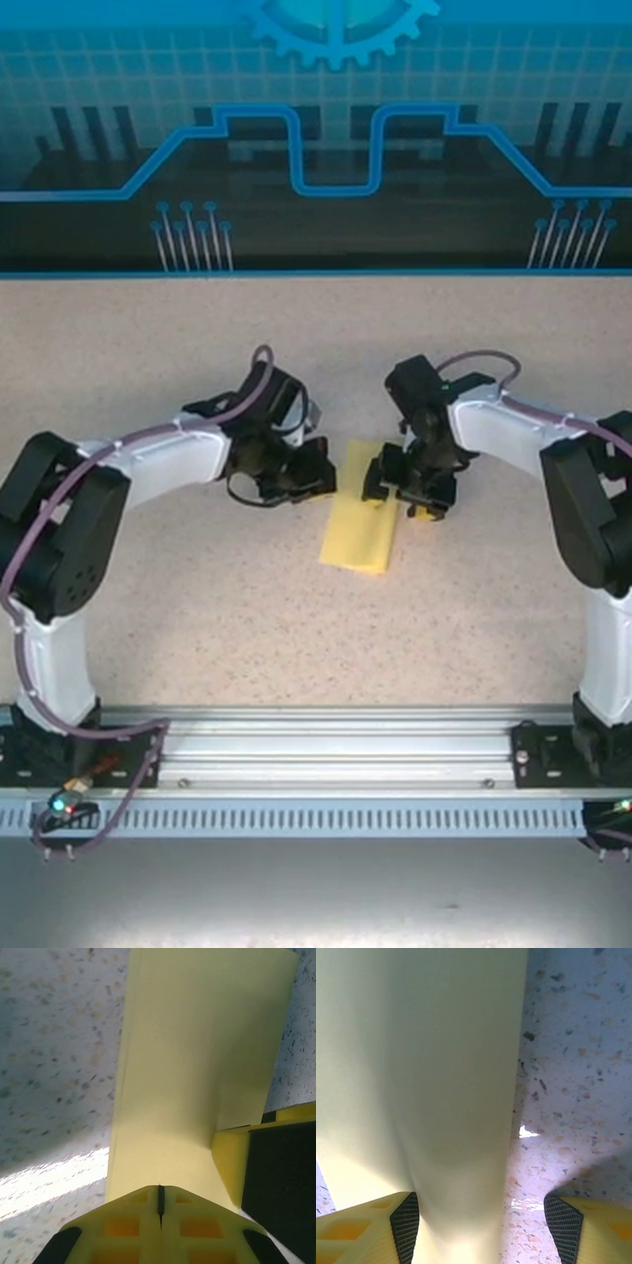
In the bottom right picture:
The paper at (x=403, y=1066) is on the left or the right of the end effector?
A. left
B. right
A.

